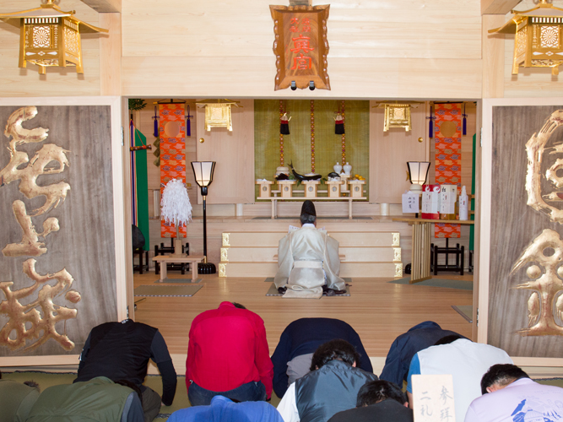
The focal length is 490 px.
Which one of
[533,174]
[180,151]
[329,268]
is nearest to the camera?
[533,174]

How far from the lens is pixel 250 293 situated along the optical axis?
561 centimetres

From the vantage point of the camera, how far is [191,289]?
5.79 meters

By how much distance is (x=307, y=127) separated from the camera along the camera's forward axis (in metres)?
9.29

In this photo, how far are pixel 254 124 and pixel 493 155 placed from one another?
627 centimetres

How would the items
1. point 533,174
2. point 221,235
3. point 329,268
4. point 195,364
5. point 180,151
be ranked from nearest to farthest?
point 195,364 < point 533,174 < point 329,268 < point 221,235 < point 180,151

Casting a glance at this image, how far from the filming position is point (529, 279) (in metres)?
3.30

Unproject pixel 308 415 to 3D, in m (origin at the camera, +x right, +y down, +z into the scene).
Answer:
(0.10, 0.76, 1.82)

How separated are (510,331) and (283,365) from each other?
1690 mm

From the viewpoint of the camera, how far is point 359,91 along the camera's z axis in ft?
11.0

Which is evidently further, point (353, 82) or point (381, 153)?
point (381, 153)

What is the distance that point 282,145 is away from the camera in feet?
30.5

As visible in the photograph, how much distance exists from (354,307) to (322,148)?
16.0ft

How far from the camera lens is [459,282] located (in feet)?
20.0

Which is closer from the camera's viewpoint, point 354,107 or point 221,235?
point 221,235

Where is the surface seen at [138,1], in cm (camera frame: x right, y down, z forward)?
(-97, -143, 341)

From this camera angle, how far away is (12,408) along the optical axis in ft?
7.40

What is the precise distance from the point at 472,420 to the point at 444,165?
7309 mm

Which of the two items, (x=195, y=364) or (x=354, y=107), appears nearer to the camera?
(x=195, y=364)

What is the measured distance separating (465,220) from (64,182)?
4.63 meters

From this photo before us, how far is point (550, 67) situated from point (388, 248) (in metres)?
3.75

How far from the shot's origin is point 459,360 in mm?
2064

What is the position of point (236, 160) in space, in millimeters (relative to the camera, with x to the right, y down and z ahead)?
(-768, -873, 8572)
